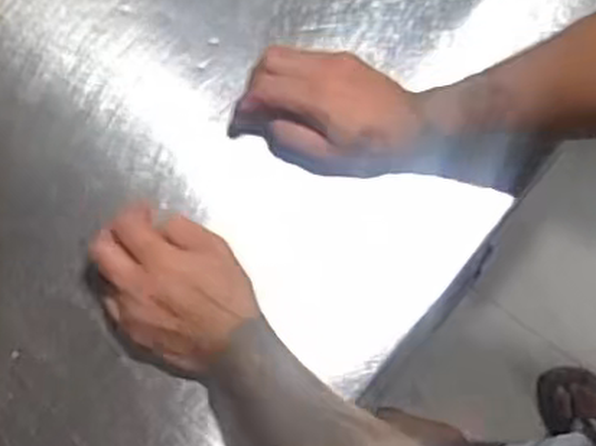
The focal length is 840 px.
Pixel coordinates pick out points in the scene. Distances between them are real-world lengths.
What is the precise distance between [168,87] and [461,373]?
0.907 metres

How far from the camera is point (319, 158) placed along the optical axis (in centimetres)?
67.1

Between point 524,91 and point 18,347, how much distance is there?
42.2cm

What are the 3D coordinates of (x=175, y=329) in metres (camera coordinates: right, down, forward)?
(-0.088, 0.076, 0.602)

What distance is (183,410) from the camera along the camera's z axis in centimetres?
63.9

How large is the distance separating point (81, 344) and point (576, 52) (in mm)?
416

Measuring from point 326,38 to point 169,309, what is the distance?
273 mm

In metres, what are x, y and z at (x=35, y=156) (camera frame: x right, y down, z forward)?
(-0.212, -0.054, 0.680)

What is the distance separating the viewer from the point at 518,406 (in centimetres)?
141.3

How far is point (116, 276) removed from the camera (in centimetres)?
60.5

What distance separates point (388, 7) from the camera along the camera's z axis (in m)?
0.716

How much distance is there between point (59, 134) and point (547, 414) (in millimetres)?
1056

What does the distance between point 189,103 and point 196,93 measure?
0.036ft

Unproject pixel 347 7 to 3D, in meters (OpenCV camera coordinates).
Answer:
(0.042, -0.184, 0.714)

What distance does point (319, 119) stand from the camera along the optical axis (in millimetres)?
644

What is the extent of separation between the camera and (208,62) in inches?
27.61

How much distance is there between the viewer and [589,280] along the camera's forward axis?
1435 millimetres

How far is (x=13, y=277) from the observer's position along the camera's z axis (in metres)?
0.663
